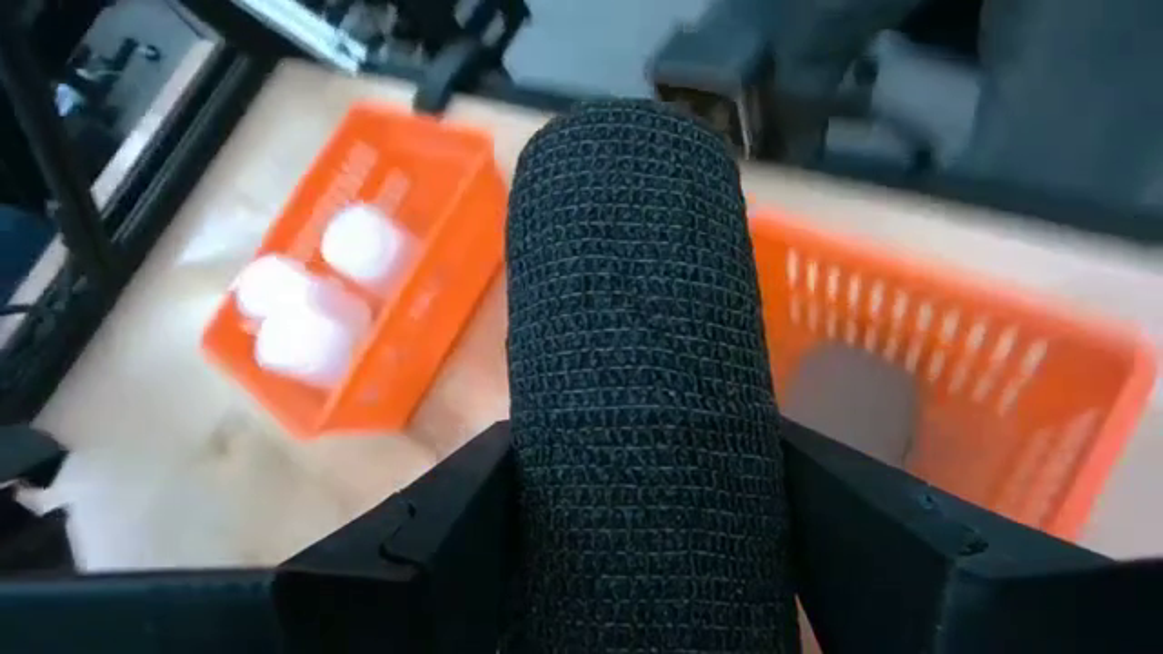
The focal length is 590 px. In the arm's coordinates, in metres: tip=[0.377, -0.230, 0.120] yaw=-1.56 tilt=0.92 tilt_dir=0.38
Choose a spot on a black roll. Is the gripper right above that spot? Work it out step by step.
Black roll: at (640, 364)
Spot straight below the gripper: (640, 436)
Error right in the image: about 0.010 m
Error up in the image: about 0.001 m
Image right, in the arm's axes = (cos(yaw), sin(yaw)) = (cos(-1.56), sin(-1.56)) = (0.011, -1.000)
Image up, in the arm's axes = (-sin(yaw), cos(yaw)) = (1.000, 0.011)
Move = error right * image right + error up * image up = 0.010 * (0.011, -1.000) + 0.001 * (1.000, 0.011) = (0.001, -0.010) m
Target = tip + move = (0.377, -0.230) + (0.001, -0.010) = (0.378, -0.240) m
Length of the move = sqrt(0.001^2 + (-0.010)^2) = 0.010 m
Lined up (within 0.02 m)? 0.010 < 0.02, so yes
